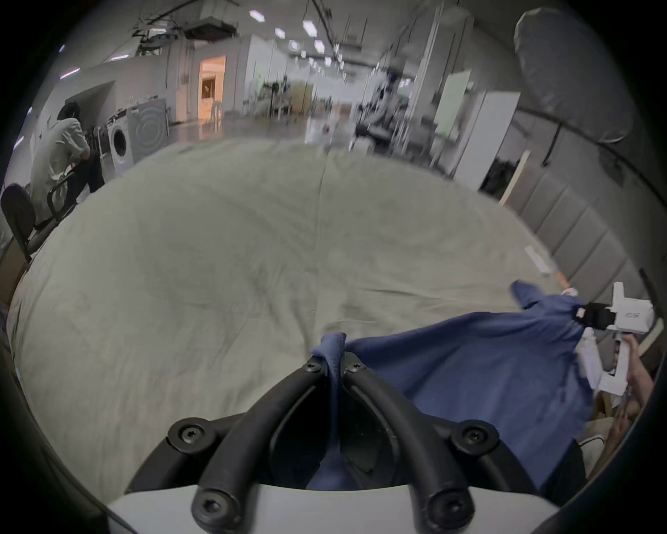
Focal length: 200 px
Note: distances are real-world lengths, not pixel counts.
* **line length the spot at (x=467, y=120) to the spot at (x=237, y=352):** 425.1 cm.
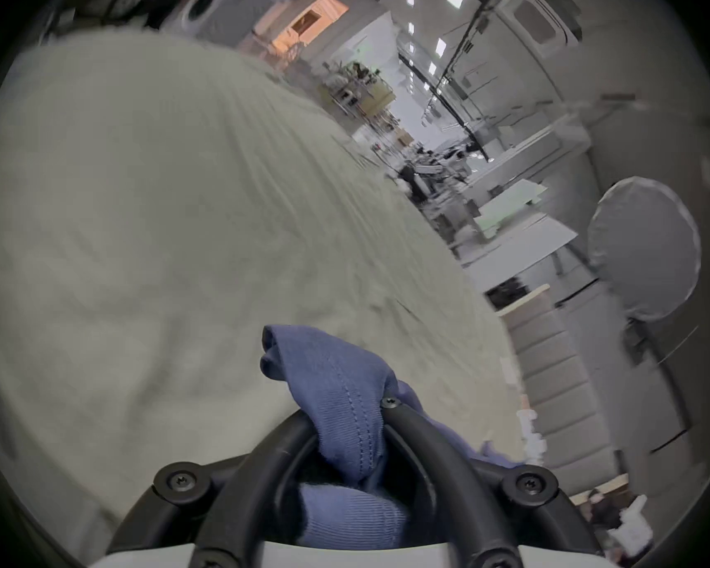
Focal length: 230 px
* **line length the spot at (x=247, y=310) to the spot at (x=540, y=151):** 718.9 cm.
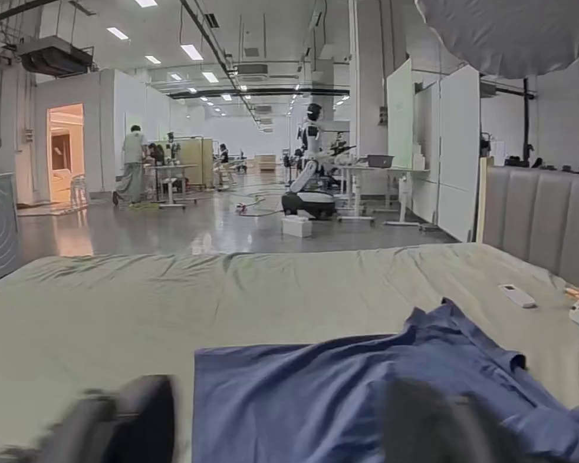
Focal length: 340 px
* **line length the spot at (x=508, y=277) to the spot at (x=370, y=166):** 331.7 cm.
